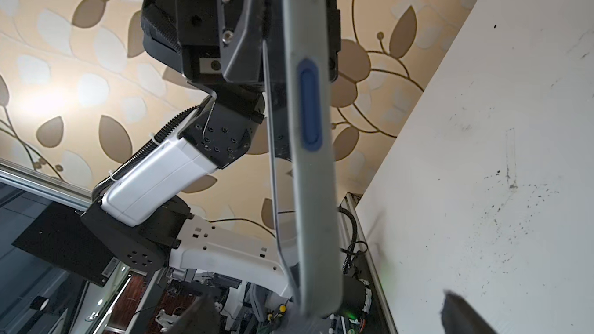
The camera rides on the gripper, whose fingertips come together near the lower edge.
Query: The blue side button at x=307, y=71: how do the jaws need to move on all three axes to get there? Round it.
Result: The blue side button is 0.01 m to the left, 0.07 m up and 0.02 m forward.
